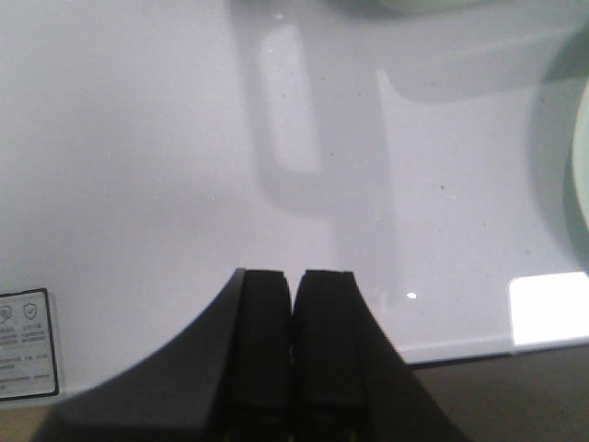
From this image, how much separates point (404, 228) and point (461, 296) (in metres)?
0.052

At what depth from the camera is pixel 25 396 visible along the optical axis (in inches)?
12.42

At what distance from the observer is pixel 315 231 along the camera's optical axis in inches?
11.33

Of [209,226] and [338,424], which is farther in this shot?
[209,226]

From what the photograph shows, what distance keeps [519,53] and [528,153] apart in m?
0.060

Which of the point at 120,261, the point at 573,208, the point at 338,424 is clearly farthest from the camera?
the point at 120,261

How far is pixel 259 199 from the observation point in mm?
293

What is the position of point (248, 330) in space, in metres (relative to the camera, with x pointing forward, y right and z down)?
(0.090, -0.009, 0.026)

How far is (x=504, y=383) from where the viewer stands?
27.1 centimetres

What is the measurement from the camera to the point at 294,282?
29.1cm

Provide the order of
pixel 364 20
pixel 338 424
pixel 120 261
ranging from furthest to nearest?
pixel 120 261 > pixel 364 20 > pixel 338 424

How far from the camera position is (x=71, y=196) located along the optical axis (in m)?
0.312

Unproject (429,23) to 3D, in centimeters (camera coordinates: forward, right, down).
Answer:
(28.0, 8.3, -10.9)

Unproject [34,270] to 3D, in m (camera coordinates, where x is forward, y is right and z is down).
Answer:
(0.316, -0.181, 0.048)

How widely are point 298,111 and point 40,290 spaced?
21.7 centimetres

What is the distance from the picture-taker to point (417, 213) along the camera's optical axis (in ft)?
0.915

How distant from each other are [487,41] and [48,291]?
33.0cm

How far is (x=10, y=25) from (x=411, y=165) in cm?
29.5

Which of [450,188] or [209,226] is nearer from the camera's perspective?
[450,188]

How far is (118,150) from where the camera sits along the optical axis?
308mm

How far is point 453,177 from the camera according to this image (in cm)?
27.6

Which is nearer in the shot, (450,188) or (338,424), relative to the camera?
(338,424)

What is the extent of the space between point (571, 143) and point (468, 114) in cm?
5.9
